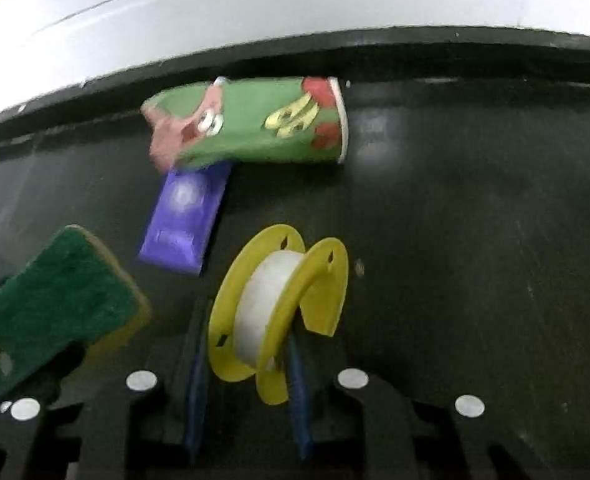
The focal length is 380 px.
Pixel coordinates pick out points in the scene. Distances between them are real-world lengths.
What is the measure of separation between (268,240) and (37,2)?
10.92 inches

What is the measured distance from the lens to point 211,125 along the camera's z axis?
23.4 cm

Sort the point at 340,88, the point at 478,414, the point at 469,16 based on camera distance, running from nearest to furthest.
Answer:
the point at 478,414 → the point at 469,16 → the point at 340,88

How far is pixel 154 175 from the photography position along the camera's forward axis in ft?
0.96

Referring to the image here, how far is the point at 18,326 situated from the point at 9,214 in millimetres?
248

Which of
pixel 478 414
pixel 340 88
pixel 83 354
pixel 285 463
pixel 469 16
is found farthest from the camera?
pixel 340 88

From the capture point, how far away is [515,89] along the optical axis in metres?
0.25

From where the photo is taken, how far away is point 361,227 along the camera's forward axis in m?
0.24

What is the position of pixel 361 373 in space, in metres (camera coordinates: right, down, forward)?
(0.016, 0.031, 0.086)

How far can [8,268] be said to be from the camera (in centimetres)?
29.6

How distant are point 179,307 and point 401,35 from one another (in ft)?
0.82

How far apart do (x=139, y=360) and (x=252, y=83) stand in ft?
0.66

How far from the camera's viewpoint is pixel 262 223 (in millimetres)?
258

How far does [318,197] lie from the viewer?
0.26 m

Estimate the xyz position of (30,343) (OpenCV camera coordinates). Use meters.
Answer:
(-0.126, 0.053, 0.148)

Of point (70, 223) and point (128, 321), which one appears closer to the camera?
point (128, 321)

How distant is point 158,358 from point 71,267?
0.10m

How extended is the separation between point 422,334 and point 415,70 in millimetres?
191

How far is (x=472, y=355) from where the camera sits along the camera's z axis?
0.20m

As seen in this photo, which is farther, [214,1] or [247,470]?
[214,1]

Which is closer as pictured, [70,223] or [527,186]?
[527,186]

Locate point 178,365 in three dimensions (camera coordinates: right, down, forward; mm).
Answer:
(-28, 31, 87)

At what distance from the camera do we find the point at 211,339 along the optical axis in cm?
10.8
